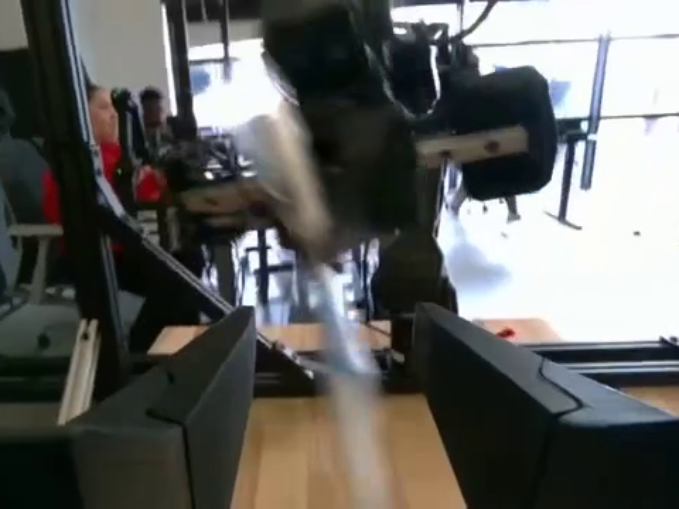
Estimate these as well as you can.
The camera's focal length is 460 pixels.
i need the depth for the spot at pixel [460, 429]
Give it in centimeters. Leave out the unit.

8.8

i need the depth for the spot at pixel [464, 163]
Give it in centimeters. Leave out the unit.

22.3

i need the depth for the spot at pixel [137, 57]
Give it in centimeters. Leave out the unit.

317.6

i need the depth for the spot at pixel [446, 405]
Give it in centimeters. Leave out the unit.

9.2

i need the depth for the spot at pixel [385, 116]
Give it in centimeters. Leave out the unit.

19.7

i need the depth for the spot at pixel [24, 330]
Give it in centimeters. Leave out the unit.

240.7

